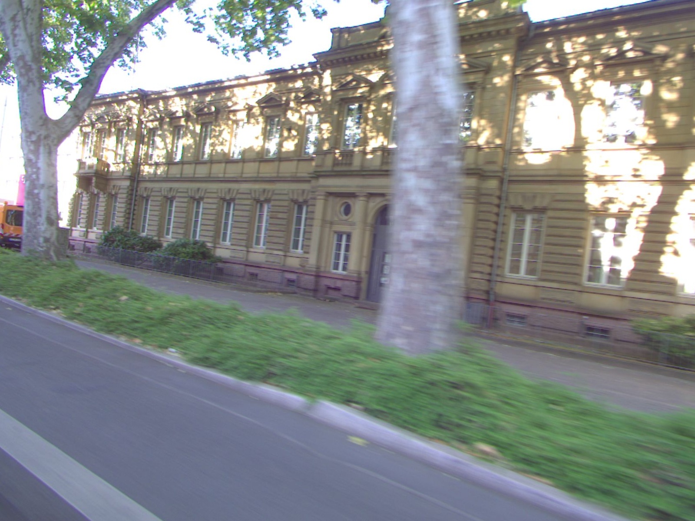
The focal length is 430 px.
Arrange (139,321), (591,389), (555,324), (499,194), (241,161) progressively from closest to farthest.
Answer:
(139,321)
(591,389)
(555,324)
(499,194)
(241,161)

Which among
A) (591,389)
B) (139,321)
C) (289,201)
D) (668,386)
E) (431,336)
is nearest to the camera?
(431,336)

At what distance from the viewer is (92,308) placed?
737 cm

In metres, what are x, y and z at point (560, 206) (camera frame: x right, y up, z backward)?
(7.05, 1.72, -13.92)

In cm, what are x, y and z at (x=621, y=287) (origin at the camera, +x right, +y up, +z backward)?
(864, -81, -1317)

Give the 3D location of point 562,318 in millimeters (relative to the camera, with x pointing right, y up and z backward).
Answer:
(6978, -1797, -13582)

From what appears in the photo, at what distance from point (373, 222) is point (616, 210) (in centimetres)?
851

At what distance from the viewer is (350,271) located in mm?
17189

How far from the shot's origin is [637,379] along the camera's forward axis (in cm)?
847

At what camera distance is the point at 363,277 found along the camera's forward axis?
17.3 metres

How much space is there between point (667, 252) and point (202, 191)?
21.3 m

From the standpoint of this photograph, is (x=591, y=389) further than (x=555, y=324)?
No

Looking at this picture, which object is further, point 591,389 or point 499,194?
point 499,194

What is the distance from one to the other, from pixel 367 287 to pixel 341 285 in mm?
1126

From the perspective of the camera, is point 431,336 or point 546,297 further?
point 546,297

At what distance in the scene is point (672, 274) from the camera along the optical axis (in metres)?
12.2

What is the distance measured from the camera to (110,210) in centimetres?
2872

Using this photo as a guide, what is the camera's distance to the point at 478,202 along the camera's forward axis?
14.9 m

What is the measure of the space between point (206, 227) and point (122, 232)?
4.77m

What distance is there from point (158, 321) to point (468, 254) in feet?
35.4

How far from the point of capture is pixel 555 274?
13.9 meters

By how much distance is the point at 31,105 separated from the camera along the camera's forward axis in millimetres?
10207

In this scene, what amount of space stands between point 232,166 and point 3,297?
49.8 ft
